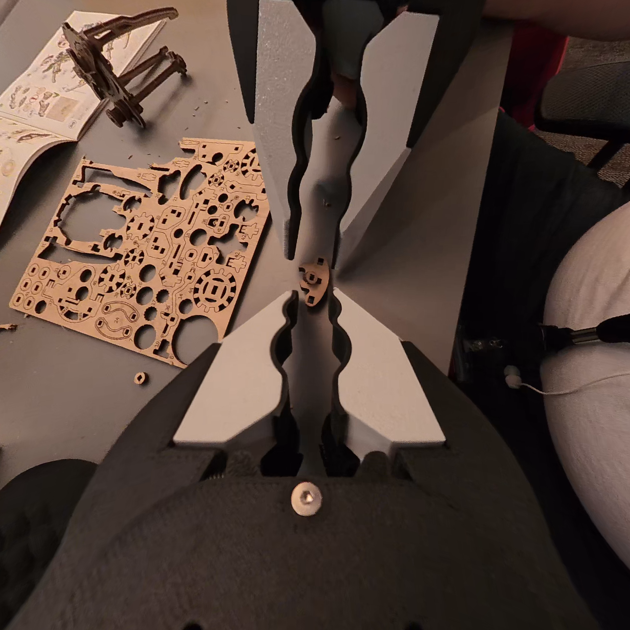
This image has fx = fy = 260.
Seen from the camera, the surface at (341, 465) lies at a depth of 5 inches.
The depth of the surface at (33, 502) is 5 inches.
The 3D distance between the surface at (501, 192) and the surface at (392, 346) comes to 11 inches.
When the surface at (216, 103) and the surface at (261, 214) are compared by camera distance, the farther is the surface at (216, 103).
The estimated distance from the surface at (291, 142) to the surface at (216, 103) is 6 inches.
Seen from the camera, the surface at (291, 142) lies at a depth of 5 inches.
